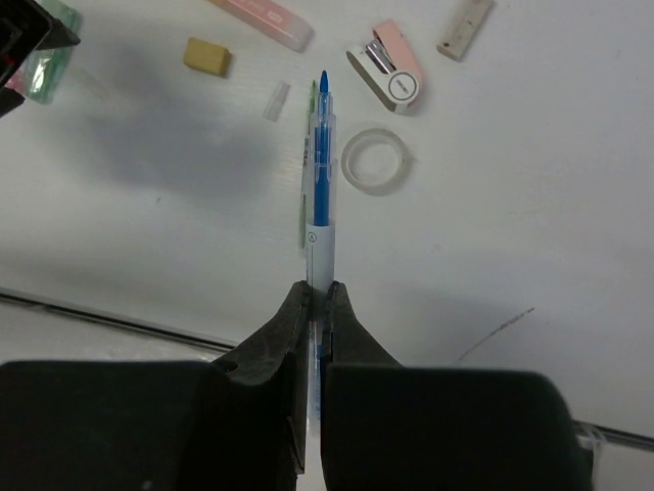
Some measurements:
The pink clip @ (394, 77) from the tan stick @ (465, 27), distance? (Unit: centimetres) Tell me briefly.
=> Best guess: 7.3 centimeters.
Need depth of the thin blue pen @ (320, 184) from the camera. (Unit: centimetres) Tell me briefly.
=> About 12.5 centimeters from the camera.
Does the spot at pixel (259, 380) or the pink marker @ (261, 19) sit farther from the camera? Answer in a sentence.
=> The pink marker @ (261, 19) sits farther back.
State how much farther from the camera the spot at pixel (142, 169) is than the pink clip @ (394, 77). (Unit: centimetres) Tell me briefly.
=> 4.7 centimeters, approximately.
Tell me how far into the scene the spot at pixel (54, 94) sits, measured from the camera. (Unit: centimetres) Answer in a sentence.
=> The camera is 34.6 centimeters from the spot at pixel (54, 94).
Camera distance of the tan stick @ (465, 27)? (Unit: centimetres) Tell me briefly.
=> Somewhere near 31.0 centimeters.
